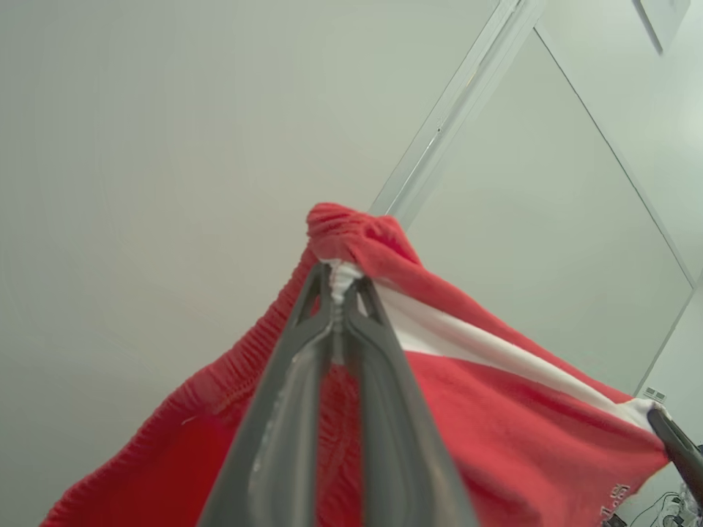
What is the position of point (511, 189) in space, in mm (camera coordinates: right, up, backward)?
(254, 119, -584)

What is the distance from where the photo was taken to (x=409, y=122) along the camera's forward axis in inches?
18.17

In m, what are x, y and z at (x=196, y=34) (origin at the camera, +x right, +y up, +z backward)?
(-0.156, 0.231, -0.339)

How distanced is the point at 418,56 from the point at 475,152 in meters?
0.158

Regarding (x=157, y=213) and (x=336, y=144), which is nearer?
(x=157, y=213)

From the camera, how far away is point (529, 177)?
0.597m

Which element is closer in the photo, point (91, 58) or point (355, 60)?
point (91, 58)

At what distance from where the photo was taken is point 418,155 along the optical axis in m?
0.475

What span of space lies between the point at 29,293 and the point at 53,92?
19.7cm

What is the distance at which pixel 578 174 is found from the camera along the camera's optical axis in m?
0.654

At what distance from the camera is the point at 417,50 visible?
1.435 ft

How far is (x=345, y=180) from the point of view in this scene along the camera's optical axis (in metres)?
0.441

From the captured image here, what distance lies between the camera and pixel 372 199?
0.467 meters

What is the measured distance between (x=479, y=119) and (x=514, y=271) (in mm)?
272

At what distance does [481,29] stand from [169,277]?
50.0 centimetres

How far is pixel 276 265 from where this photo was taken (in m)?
0.439

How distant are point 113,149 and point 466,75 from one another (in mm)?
431

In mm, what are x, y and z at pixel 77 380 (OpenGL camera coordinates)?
(-304, -131, -373)

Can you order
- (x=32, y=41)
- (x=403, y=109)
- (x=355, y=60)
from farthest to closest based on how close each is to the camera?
(x=403, y=109) → (x=355, y=60) → (x=32, y=41)

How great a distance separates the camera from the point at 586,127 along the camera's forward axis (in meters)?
0.630

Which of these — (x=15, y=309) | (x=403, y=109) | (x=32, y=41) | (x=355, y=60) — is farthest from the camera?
(x=403, y=109)

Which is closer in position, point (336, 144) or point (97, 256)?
point (97, 256)

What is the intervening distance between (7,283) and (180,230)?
17.1 centimetres
